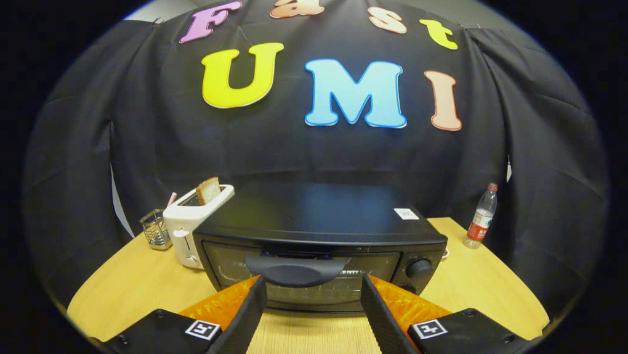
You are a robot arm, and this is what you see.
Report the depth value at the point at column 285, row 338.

around 7.8 in

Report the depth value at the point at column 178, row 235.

around 11.8 in

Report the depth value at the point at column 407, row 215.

around 10.4 in

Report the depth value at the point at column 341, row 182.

around 29.0 in

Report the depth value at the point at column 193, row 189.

around 27.8 in

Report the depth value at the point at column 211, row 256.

around 8.2 in

